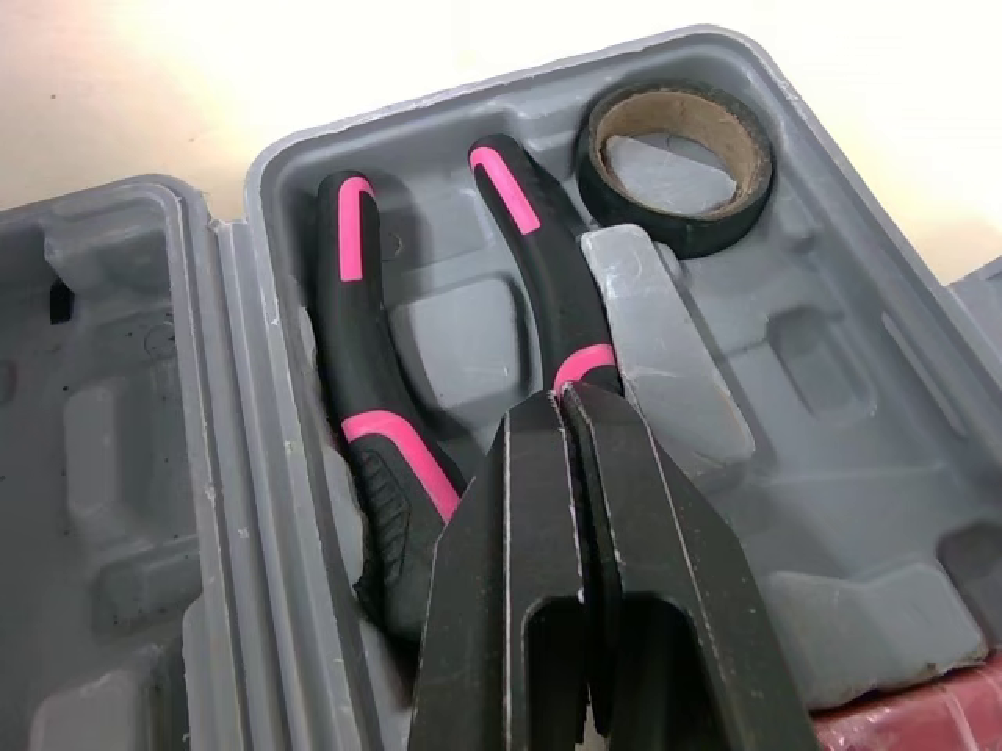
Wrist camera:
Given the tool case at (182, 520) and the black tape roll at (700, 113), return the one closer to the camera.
The tool case.
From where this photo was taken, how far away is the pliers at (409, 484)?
Its depth is about 0.092 m.
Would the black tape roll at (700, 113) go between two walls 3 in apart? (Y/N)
Y.
